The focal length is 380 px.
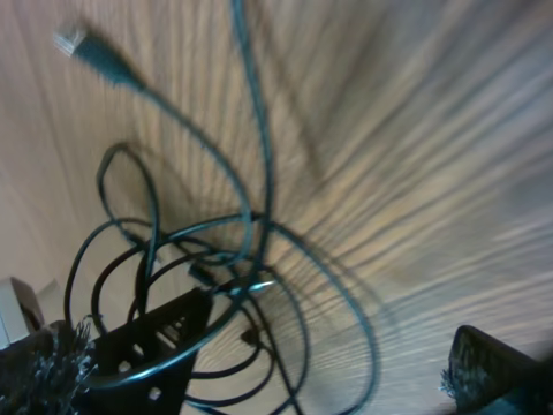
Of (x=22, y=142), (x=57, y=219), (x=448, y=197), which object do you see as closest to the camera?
(x=448, y=197)

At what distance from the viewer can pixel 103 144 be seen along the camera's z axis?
10.83 inches

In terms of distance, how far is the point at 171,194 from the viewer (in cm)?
26.6

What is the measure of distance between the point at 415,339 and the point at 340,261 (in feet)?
0.217

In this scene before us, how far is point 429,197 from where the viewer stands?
0.492 feet

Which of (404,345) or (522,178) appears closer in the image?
(522,178)

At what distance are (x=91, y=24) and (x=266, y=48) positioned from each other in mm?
110

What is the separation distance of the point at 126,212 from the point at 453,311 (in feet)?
0.901

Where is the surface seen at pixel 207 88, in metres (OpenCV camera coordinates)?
(-0.033, -0.057, 0.177)

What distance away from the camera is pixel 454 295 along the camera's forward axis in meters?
0.178

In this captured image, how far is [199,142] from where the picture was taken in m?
0.208

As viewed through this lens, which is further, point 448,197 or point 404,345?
point 404,345

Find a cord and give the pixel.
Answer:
(269, 173)

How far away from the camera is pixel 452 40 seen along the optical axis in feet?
0.361

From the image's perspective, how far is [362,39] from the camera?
0.124 metres

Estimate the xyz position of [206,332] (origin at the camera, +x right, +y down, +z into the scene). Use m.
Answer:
(-0.043, 0.076, 0.228)

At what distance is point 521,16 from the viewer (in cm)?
9.8

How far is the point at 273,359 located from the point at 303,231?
21.7cm
